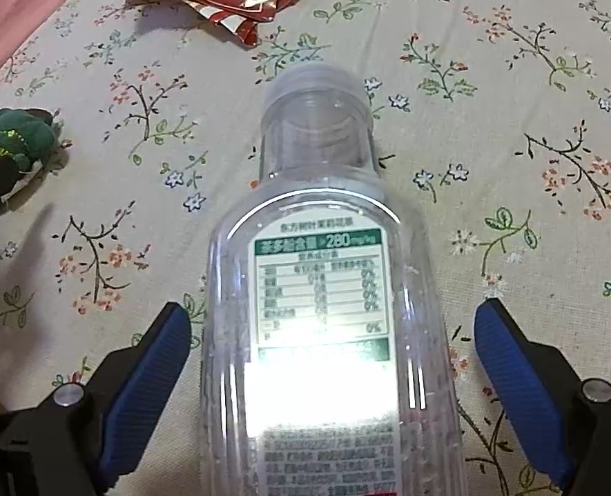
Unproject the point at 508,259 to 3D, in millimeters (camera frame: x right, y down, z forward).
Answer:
(73, 6, 142)

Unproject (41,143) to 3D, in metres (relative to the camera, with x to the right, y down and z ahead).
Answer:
(-0.137, -0.049, 0.184)

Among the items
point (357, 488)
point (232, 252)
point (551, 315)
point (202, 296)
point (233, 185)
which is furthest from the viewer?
point (233, 185)

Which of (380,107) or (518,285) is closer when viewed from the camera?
(518,285)

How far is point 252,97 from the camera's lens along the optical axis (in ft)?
0.644

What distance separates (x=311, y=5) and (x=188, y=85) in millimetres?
90

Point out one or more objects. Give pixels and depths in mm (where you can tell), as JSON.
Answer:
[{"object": "empty clear plastic bottle", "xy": [332, 355]}, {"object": "flowered cloth", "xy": [538, 11], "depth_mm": 200}]

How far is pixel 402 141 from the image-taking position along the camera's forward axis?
17.2cm

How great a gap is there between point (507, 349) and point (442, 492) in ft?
0.131

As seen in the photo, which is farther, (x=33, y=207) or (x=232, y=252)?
(x=33, y=207)

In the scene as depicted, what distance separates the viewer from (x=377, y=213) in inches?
3.73

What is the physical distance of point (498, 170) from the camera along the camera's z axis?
159mm

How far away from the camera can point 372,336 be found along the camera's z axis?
83 millimetres

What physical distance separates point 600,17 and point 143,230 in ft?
0.949

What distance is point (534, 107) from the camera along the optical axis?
17.0cm

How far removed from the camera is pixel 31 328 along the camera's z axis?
0.156 m

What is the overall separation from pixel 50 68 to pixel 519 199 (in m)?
0.297

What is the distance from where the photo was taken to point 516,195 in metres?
0.152
